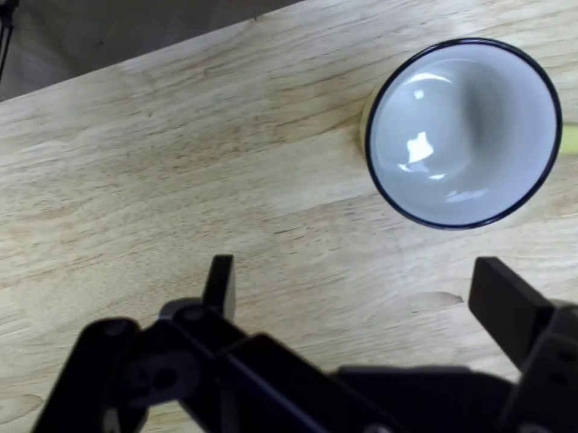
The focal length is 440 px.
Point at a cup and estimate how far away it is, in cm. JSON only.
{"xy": [463, 135], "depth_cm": 29.8}
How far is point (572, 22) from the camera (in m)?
0.28
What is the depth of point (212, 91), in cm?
31.2
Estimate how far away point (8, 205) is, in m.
0.35
